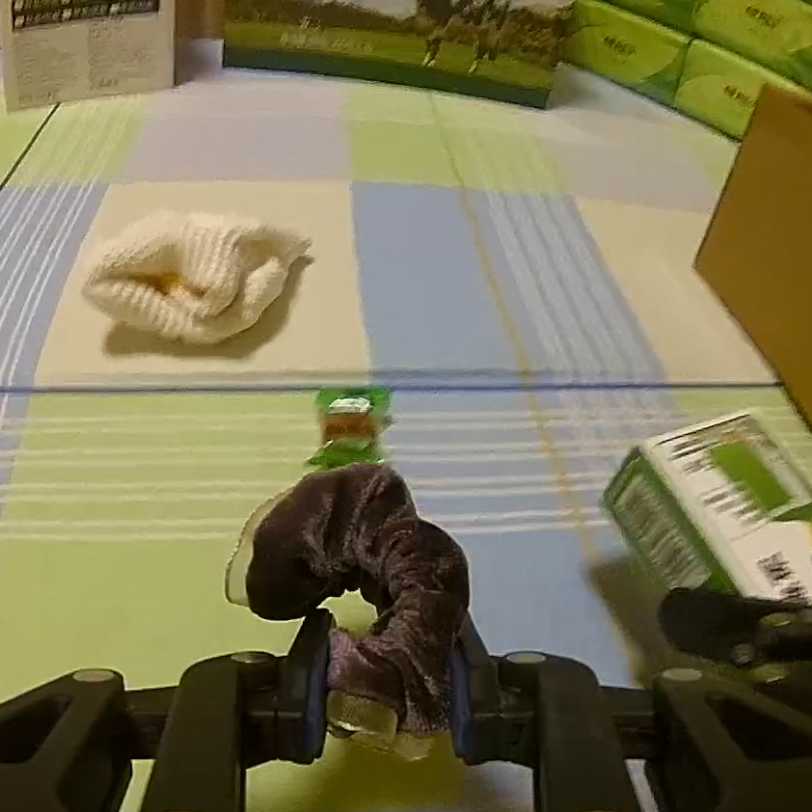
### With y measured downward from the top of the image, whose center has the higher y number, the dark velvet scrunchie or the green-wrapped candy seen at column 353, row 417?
The dark velvet scrunchie.

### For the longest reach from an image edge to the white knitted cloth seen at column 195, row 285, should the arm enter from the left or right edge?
Right.

